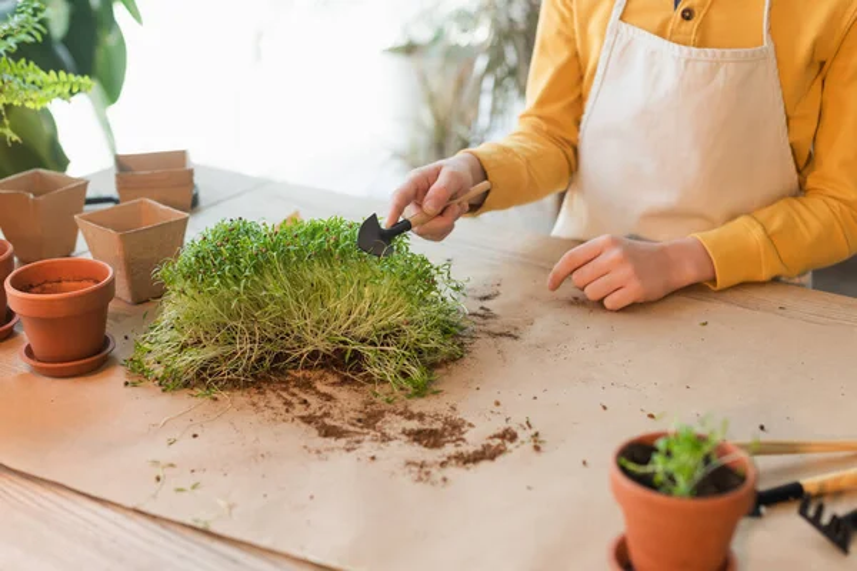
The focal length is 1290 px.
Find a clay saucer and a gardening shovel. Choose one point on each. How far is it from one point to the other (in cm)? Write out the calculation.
Clay saucer: pixel (69, 366), depth ≈ 111.0 cm
Gardening shovel: pixel (386, 236), depth ≈ 116.1 cm
Gap in the image plane ≈ 29.3 cm
Depth gap = 116.1 - 111.0 = 5.1 cm
Total distance = √(gap in the image plane² + depth gap²) = √(29.3² + 5.1²) = 29.7 cm
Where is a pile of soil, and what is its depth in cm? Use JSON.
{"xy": [396, 418], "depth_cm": 105.2}
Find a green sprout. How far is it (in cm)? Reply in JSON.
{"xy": [299, 309], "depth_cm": 112.8}
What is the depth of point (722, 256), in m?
1.228
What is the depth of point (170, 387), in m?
1.094
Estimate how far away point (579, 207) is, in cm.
144.9
